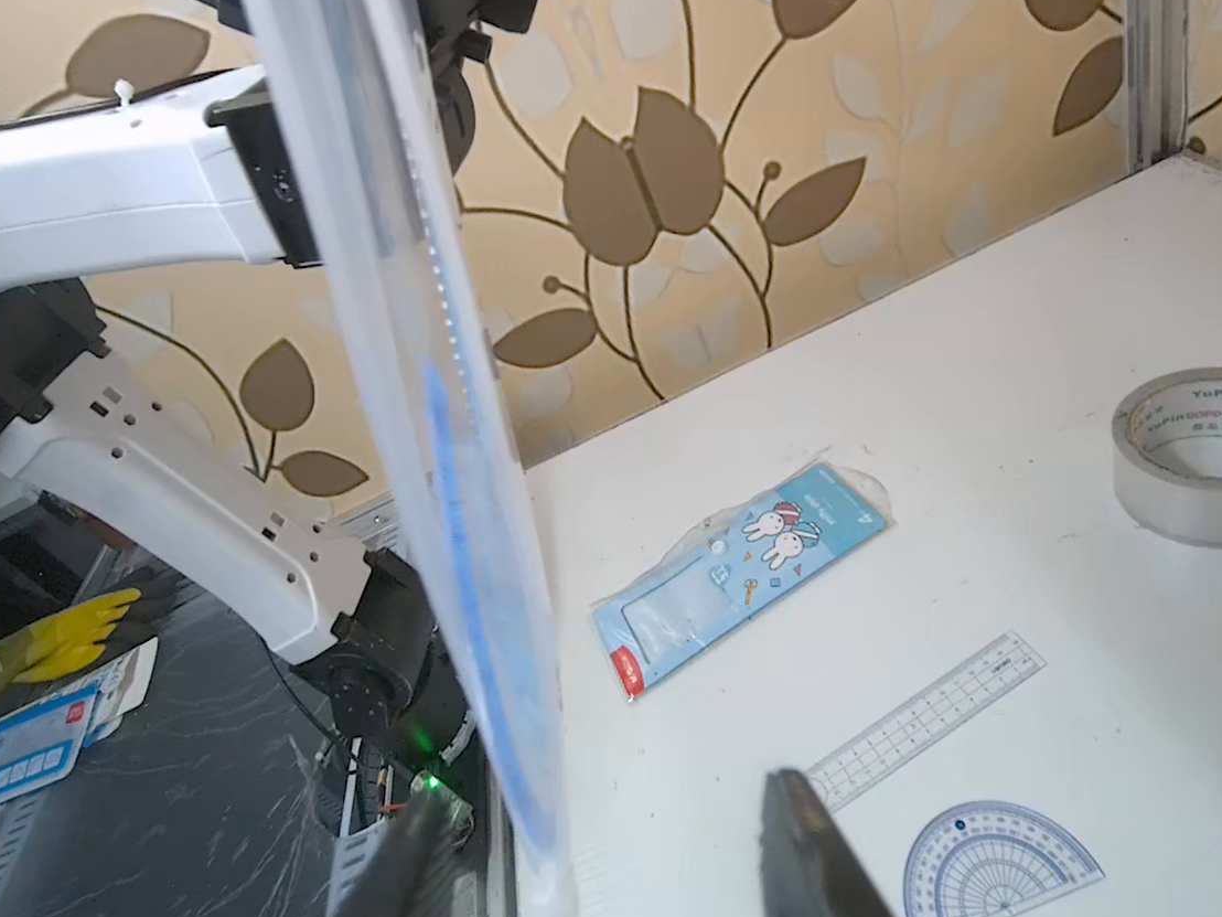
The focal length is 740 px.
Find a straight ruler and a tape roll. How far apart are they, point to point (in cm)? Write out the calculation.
Straight ruler: at (995, 671), depth ≈ 42.1 cm
Tape roll: at (1193, 404), depth ≈ 45.4 cm
Offset across the image ≈ 19.9 cm
Depth offset = 45.4 - 42.1 = 3.3 cm
Total distance = sqrt(offset across the image^2 + depth offset^2) = sqrt(19.9^2 + 3.3^2) = 20.2 cm
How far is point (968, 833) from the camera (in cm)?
37.1
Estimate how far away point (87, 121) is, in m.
0.286
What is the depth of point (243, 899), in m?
0.525
